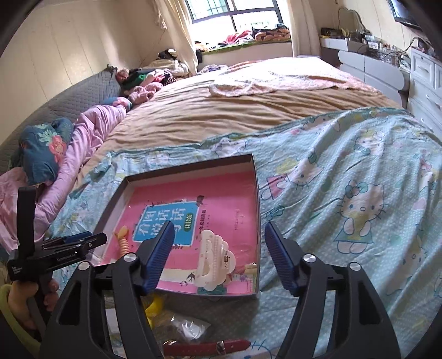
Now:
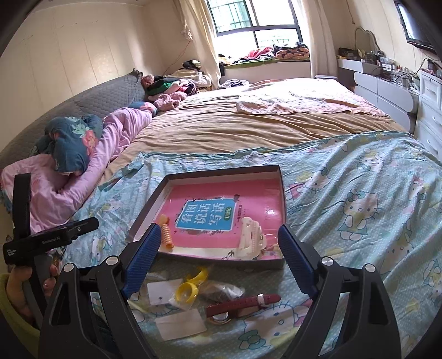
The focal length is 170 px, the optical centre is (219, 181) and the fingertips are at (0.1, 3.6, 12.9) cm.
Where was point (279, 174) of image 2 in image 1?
[253, 166]
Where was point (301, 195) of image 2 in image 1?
[283, 193]
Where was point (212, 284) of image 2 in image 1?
[168, 317]
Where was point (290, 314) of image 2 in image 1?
[266, 356]
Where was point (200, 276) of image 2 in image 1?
[153, 307]
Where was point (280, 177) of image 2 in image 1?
[254, 169]
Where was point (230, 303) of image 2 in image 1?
[185, 346]
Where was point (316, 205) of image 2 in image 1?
[304, 206]
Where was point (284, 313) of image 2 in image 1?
[258, 356]
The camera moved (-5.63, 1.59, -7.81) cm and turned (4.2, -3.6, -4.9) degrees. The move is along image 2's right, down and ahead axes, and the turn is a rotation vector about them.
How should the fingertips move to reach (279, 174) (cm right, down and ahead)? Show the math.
Match in image 1: (253, 166)
Lens distortion: too large to triangulate
Depth ~ 35.7 cm
Right of the camera ~ 13.2 cm
Down from the camera ~ -1.6 cm
From the fingertips = (right, down, depth) - fingertips = (13.2, -1.6, 35.7) - (0.1, 3.6, 12.9) = (13.1, -5.2, 22.8) cm
Would closing now pinch that exact spot? no
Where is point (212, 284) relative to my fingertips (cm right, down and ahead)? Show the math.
Match in image 1: (168, 317)
Lens distortion: too large to triangulate
Depth ~ 21.6 cm
Right of the camera ~ -1.0 cm
Down from the camera ~ 15.0 cm
From the fingertips = (right, down, depth) - fingertips = (-1.0, 15.0, 21.6) - (0.1, 3.6, 12.9) = (-1.1, 11.4, 8.7) cm
Would closing now pinch that exact spot? no
